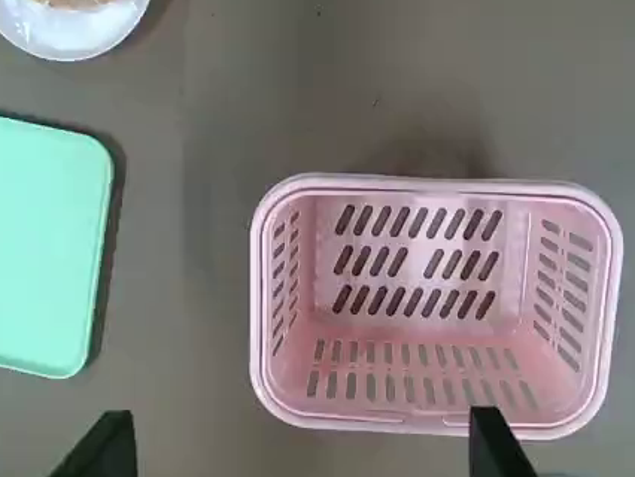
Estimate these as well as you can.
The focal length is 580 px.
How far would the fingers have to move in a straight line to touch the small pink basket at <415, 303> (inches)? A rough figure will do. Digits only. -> 18
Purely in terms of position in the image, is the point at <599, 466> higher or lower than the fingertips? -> lower
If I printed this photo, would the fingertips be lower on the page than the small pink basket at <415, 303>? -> yes
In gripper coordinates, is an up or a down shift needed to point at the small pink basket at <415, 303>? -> down
